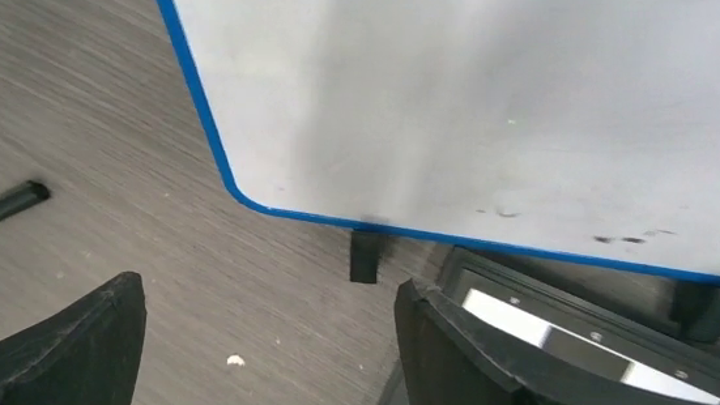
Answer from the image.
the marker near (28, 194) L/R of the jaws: left
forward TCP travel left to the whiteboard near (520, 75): 5.7cm
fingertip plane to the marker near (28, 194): 13.7cm
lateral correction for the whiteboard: right
